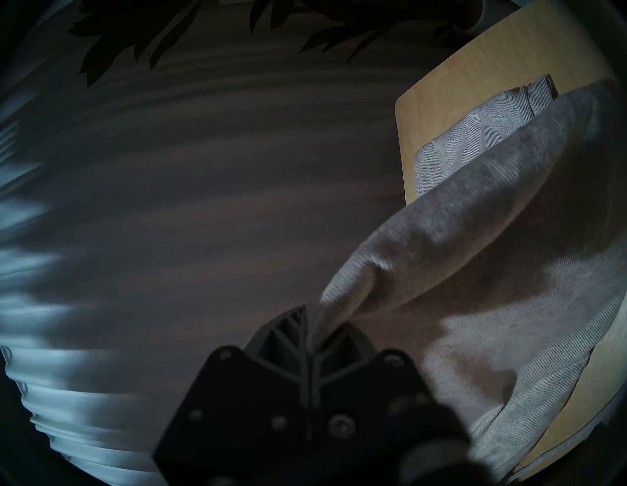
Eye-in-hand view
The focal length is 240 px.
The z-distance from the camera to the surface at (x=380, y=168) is 93cm.
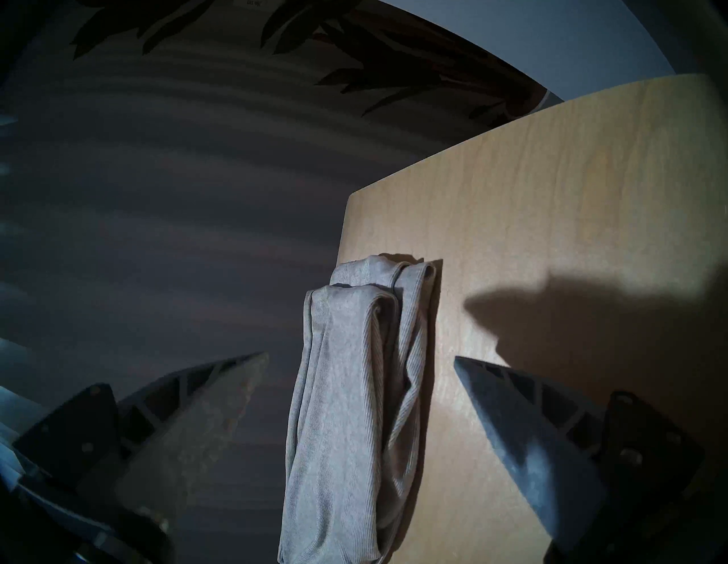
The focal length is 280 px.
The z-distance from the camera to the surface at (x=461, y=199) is 17cm.
